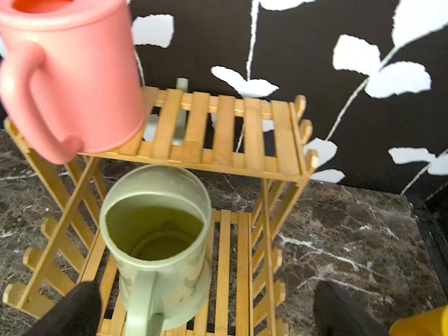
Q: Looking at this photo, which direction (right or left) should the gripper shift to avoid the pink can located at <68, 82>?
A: right
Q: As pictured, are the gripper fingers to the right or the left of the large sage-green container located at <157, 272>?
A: right
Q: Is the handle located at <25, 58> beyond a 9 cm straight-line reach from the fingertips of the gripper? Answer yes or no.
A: yes
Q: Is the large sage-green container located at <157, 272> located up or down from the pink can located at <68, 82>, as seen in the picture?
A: down
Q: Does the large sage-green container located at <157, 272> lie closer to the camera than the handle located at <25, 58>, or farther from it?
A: farther
